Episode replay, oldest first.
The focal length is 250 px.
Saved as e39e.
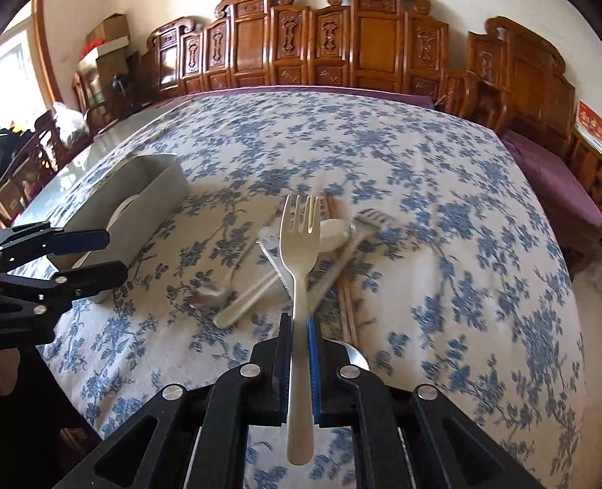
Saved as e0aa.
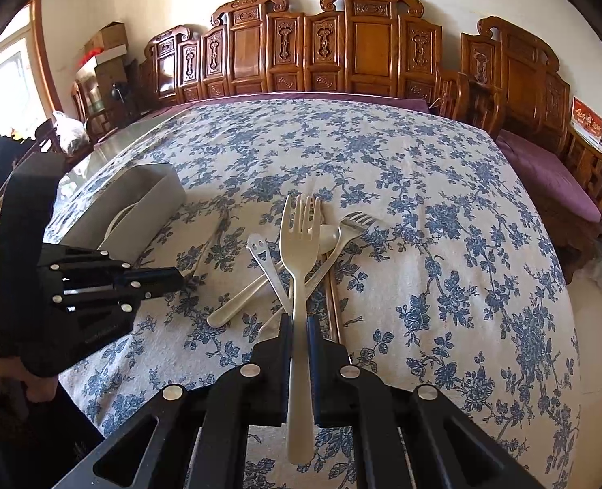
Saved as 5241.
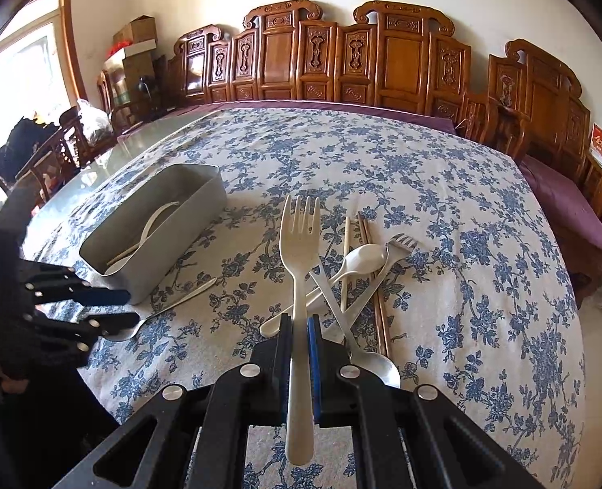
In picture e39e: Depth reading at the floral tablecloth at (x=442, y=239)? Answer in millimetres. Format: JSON {"estimate_mm": 233}
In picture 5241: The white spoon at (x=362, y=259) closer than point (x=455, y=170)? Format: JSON {"estimate": true}
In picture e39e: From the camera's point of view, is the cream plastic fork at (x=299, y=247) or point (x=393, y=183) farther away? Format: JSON {"estimate": "point (x=393, y=183)"}
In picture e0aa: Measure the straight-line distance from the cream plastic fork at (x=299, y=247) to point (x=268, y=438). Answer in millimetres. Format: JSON {"estimate_mm": 135}
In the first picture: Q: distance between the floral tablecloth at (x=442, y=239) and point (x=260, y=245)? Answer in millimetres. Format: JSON {"estimate_mm": 188}
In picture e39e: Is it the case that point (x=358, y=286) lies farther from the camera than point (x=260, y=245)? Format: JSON {"estimate": false}
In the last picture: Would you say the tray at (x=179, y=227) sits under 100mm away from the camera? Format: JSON {"estimate": false}
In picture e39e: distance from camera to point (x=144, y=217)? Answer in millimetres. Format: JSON {"estimate_mm": 245}
